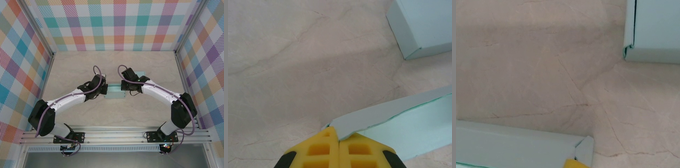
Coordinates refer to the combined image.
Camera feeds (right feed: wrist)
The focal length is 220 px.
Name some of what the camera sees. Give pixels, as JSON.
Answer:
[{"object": "box", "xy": [477, 144]}]

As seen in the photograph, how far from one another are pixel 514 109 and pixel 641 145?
0.423ft

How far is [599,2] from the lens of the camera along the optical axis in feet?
0.716

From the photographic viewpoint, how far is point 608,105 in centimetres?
20.7

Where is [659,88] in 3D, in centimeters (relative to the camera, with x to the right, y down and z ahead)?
(8.3, 0.4, 20.0)

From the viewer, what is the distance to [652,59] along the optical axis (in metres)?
0.194

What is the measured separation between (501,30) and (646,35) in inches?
5.92

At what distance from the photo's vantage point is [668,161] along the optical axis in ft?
0.630

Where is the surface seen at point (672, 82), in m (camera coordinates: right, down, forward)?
(0.094, -0.001, 0.198)

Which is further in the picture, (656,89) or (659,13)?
(656,89)

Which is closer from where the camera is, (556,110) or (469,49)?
(556,110)

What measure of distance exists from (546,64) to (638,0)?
102 mm

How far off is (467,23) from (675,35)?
21.4 cm

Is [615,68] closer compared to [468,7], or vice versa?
[615,68]

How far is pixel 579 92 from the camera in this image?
0.213 metres

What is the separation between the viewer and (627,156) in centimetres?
19.9

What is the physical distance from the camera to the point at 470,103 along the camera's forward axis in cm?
23.4

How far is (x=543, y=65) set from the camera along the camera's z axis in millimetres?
222
